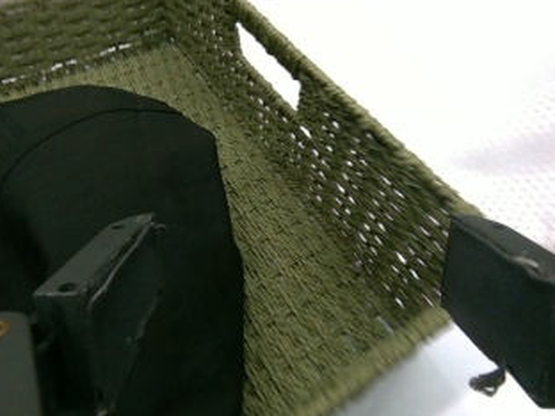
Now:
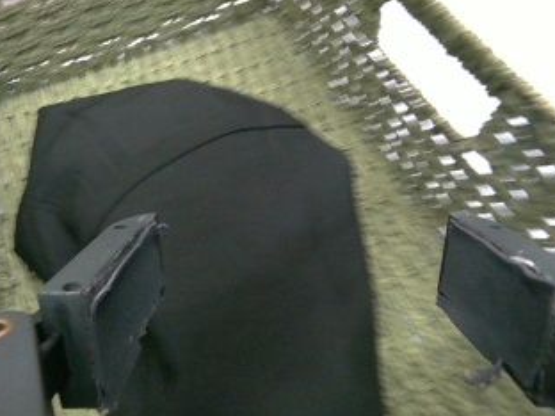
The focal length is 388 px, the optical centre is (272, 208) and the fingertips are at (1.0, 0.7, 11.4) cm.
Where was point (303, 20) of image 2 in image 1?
[195, 45]
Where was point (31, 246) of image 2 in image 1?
out of view
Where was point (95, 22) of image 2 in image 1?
[17, 49]
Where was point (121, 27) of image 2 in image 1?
[42, 53]
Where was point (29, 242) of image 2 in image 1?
out of view
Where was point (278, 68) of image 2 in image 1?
[178, 83]
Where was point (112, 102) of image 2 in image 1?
[23, 101]
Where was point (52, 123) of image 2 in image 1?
out of view
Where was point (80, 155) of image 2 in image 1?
out of view
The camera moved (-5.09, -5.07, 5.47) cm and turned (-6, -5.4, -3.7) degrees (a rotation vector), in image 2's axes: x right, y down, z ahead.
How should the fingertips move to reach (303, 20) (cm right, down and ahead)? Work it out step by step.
Match in image 1: (195, 45)
Lens distortion: small
With the camera's turn undone = (195, 45) rotated by (6, 5.4, 3.7) degrees = (242, -6)
Shift in x = 242 − 303 = -61 px
Pixels from centre = 242 − 272 = -30 px
Depth = (focal length × move right − pixels from centre × move ahead) / shift = (388 × (-5.09) − (-30) × 5.47) / (-61) = (-1974.92 − (-164.1)) / (-61) = -1810.82 / (-61) = 29.7 cm
Right of the camera = (x − centre x) × depth / focal length = (303 − 272) × 29.7 / 388 = 2.4 cm
Down from the camera = (y − centre y) × depth / focal length = (20 − 208) × 29.7 / 388 = -14.4 cm
Offset = (right, down, depth) − fingertips = (2.4, -14.4, 29.7) − (1.0, 0.7, 11.4) = (1.4, -15.1, 18.3) cm
Between the fingers? no
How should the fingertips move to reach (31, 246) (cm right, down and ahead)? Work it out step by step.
Match in image 1: out of view, so can't triangulate
Depth ≈ 21.5 cm
Right of the camera = (x − centre x) × depth / focal length = (31 − 272) × 21.5 / 388 = -13.4 cm
Down from the camera = (y − centre y) × depth / focal length = (246 − 208) × 21.5 / 388 = 2.1 cm
Offset = (right, down, depth) − fingertips = (-13.4, 2.1, 21.5) − (1.0, 0.7, 11.4) = (-14.4, 1.4, 10.1) cm
Between the fingers? no
